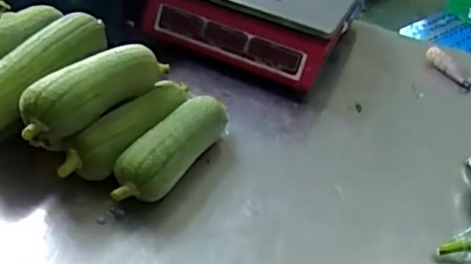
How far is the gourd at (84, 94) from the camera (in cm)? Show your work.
Endpoints: (21, 134), (155, 54)
Real size ≈ 18.3 cm
Apparent size = √((155 - 21)² + (134 - 54)²) = 156 px
Focal length ≈ 550 px
Distance from the camera = focal length × real size / apparent size = 550 × 18.3 / 156 = 64.5 cm
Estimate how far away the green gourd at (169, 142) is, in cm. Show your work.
Endpoints: (214, 97), (115, 201)
Real size ≈ 17.2 cm
Apparent size = √((214 - 115)² + (201 - 97)²) = 144 px
Distance from the camera = focal length × real size / apparent size = 550 × 17.2 / 144 = 65.7 cm
